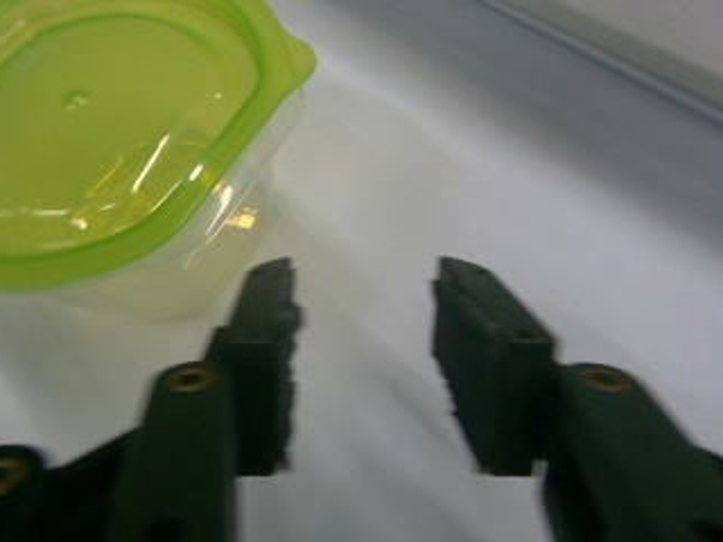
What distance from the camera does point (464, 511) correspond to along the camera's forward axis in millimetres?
127

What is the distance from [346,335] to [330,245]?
1.25 inches

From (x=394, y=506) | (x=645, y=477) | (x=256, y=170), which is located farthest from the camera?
(x=256, y=170)

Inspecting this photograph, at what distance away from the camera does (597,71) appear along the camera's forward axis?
189mm

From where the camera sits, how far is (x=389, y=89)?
0.630ft

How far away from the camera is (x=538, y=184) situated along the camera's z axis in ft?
0.556

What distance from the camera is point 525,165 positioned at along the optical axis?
173mm

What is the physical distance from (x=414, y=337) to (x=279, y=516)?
62 mm

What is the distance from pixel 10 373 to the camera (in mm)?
150

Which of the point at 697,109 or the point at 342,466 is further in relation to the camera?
the point at 697,109

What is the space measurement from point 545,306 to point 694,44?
0.105m

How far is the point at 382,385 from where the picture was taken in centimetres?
14.2

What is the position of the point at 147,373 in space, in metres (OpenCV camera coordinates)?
(-0.066, 0.032, 0.147)

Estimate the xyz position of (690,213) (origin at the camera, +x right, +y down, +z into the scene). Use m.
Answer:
(0.102, -0.018, 0.161)

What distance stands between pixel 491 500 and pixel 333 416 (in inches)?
1.81

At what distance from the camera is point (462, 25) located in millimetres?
205

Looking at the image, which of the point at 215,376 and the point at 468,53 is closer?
the point at 215,376
